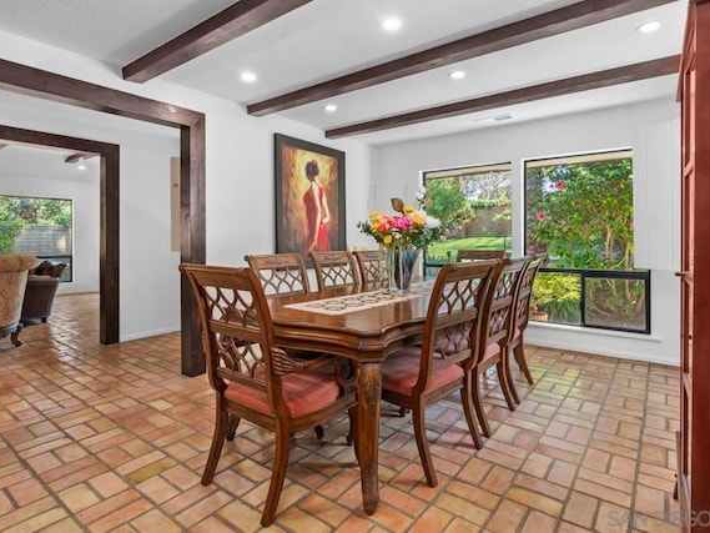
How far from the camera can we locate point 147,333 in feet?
16.3

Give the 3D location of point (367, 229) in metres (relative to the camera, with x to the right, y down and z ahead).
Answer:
(0.09, -0.24, 2.69)

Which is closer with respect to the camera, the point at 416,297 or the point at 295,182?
the point at 416,297

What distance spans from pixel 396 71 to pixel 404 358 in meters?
2.07

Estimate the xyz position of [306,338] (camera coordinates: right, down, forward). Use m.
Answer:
(-0.20, 0.30, 1.74)

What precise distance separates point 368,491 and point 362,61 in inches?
109

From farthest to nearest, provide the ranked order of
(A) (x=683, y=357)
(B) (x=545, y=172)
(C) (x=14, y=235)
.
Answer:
1. (C) (x=14, y=235)
2. (B) (x=545, y=172)
3. (A) (x=683, y=357)

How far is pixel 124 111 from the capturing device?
3.15m

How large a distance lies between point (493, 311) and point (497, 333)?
0.36 metres

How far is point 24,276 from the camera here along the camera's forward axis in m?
4.56

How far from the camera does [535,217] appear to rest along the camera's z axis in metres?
4.51

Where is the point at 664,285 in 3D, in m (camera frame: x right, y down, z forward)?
(2.88, 0.17, 3.73)

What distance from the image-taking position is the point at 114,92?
3.07m

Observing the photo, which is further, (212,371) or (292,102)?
(292,102)

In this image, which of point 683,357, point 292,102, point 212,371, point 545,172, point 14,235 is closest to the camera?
point 683,357

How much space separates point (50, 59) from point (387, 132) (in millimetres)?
3289

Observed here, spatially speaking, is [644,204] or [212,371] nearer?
[212,371]

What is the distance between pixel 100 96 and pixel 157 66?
52 cm

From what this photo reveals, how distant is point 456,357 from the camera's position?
6.75ft

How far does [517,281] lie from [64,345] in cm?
477

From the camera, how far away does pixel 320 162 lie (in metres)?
4.80

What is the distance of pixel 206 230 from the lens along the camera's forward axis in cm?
365

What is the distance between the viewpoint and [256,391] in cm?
179
